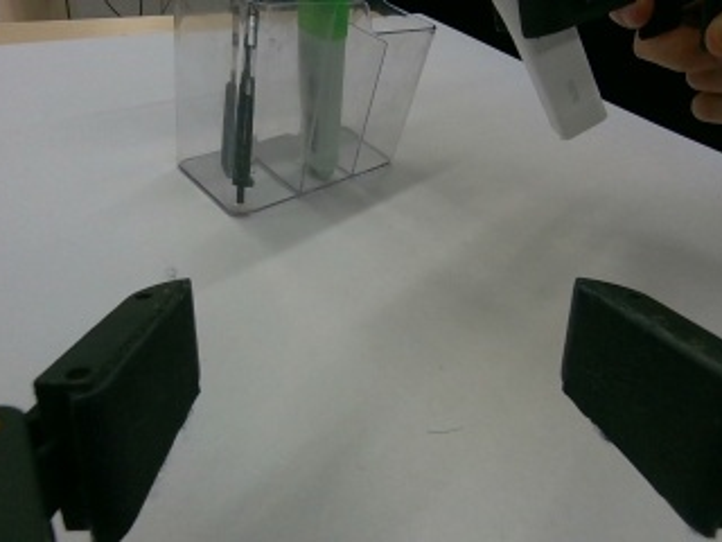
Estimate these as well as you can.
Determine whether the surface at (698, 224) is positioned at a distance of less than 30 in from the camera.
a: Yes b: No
a
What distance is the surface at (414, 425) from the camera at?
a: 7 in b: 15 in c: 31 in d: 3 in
a
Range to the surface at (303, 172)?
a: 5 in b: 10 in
b
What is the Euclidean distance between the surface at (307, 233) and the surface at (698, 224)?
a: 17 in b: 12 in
b
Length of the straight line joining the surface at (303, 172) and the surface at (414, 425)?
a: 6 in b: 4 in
a
